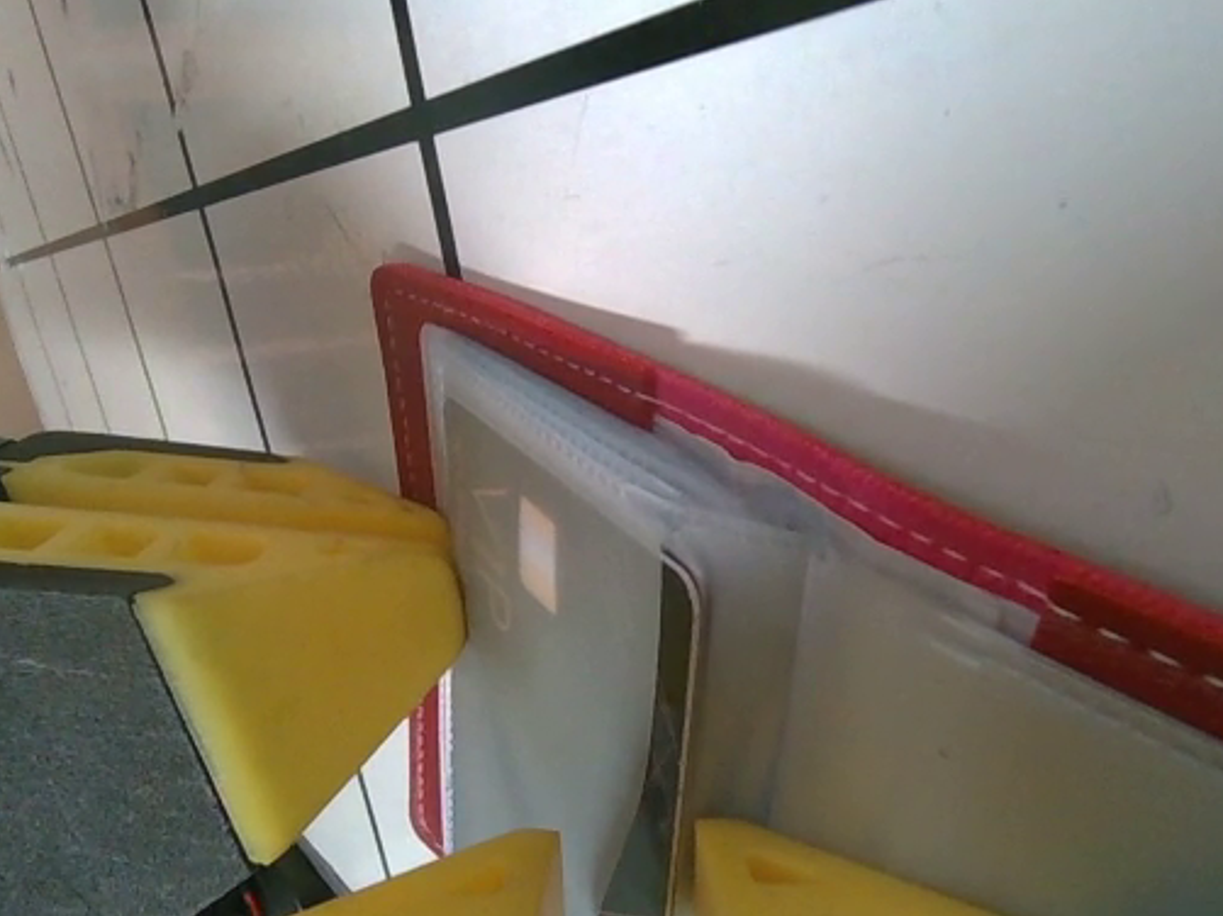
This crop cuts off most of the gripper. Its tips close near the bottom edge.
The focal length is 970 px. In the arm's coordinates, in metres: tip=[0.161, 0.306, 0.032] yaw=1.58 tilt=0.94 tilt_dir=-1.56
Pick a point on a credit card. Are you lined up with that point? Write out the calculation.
Credit card: at (566, 705)
Where the gripper would land, going straight down: (647, 861)
Offset right in the image: about -0.019 m
Offset up in the image: about 0.006 m
Image right, in the arm's axes = (cos(yaw), sin(yaw)) = (cos(1.58), sin(1.58)) = (-0.009, 1.000)
Image up, in the arm's axes = (-sin(yaw), cos(yaw)) = (-1.000, -0.009)
Move = offset right * image right + offset up * image up = -0.019 * (-0.009, 1.000) + 0.006 * (-1.000, -0.009) = (-0.006, -0.019) m
Target = tip + move = (0.161, 0.306) + (-0.006, -0.019) = (0.155, 0.287) m
Length of the move = sqrt((-0.006)^2 + (-0.019)^2) = 0.01992 m
Lined up (within 0.02 m)? 0.01992 < 0.02, so yes
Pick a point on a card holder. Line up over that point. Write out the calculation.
Card holder: at (846, 478)
Where the gripper would land, going straight down: (647, 861)
Offset right in the image: about 0.008 m
Offset up in the image: about 0.040 m
Image right, in the arm's axes = (cos(yaw), sin(yaw)) = (cos(1.58), sin(1.58)) = (-0.009, 1.000)
Image up, in the arm's axes = (-sin(yaw), cos(yaw)) = (-1.000, -0.009)
Move = offset right * image right + offset up * image up = 0.008 * (-0.009, 1.000) + 0.040 * (-1.000, -0.009) = (-0.040, 0.008) m
Target = tip + move = (0.161, 0.306) + (-0.040, 0.008) = (0.121, 0.314) m
Length of the move = sqrt((-0.040)^2 + 0.008^2) = 0.041 m
Lined up to begin with (within 0.02 m)? 0.041 >= 0.02, so no
